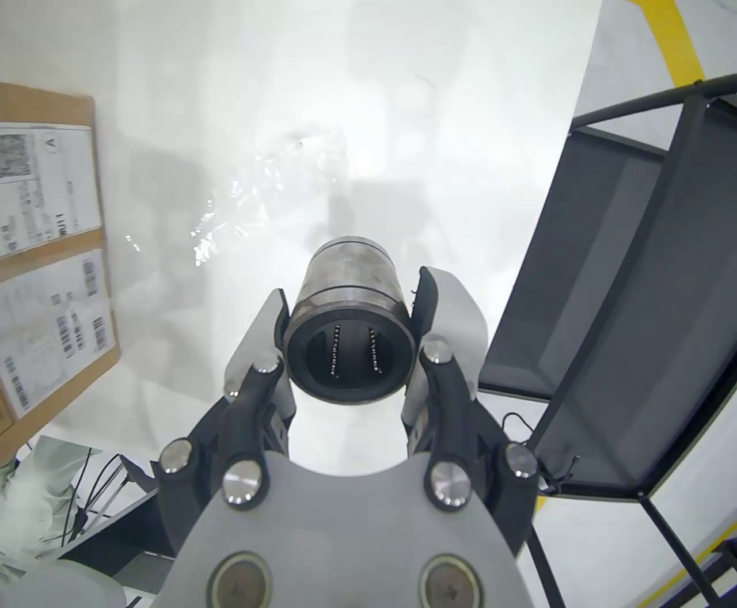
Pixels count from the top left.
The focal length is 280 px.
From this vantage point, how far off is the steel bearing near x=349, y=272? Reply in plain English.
11 cm or so.
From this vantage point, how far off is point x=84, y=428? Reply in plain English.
33 cm or so.
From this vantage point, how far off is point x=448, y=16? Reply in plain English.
15 cm or so.
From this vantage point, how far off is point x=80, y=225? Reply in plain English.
20 cm or so.
